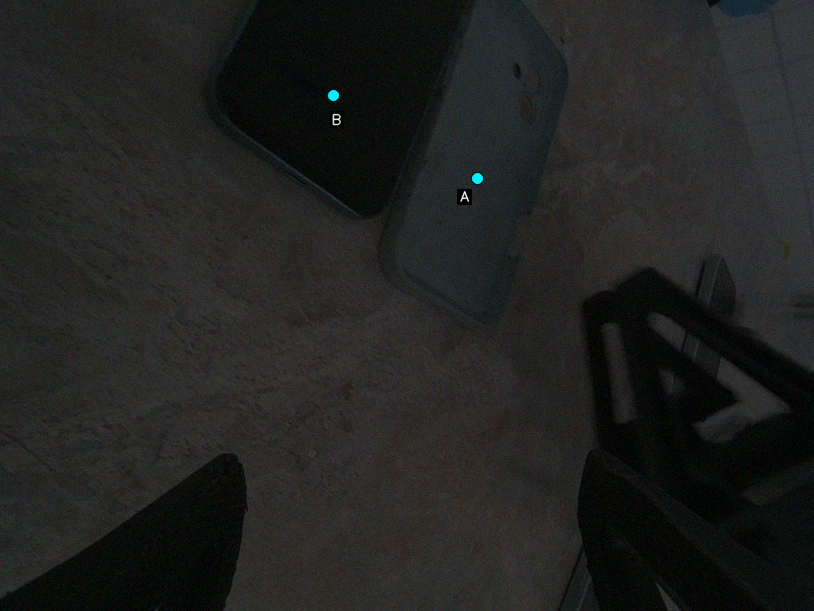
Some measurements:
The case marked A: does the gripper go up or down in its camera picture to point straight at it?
up
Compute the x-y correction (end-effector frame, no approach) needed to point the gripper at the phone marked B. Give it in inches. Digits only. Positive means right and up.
(-1.0, 2.4)
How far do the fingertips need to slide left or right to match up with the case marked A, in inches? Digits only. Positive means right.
1.2
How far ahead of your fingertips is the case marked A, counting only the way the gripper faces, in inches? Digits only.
6.3
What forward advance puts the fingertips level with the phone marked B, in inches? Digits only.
4.2
